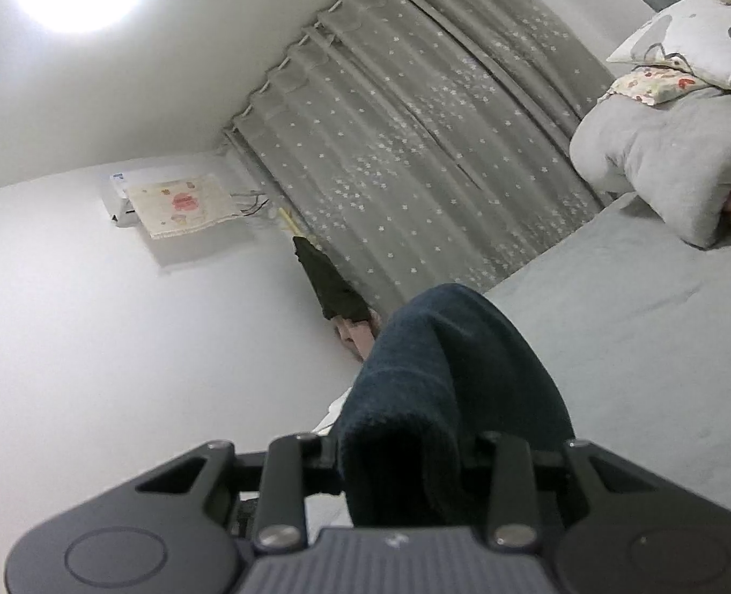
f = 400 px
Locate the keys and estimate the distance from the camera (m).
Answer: I can't tell, because I don't see any keys.
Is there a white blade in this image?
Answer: no
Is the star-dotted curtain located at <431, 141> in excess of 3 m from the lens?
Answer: no
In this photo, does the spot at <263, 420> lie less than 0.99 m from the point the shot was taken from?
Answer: no
